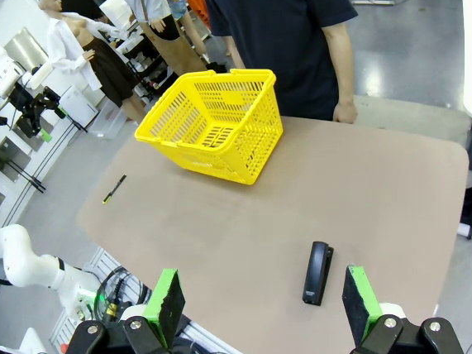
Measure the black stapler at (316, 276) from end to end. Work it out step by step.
Actual span: about 11.6 cm
Edges: (310, 304), (324, 242)
Span in pixels = sqrt((324 - 310)^2 + (304 - 242)^2) = 64 px
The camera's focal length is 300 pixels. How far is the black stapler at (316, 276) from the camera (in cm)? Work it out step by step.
Depth = focal length * actual span / span in pixels = 300 * 11.6 / 64 = 54.4 cm
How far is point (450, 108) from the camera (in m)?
1.712
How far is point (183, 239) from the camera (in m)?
0.750
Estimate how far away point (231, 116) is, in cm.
88.9
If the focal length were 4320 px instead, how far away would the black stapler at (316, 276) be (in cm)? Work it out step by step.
Depth = focal length * actual span / span in pixels = 4320 * 11.6 / 64 = 783.0 cm
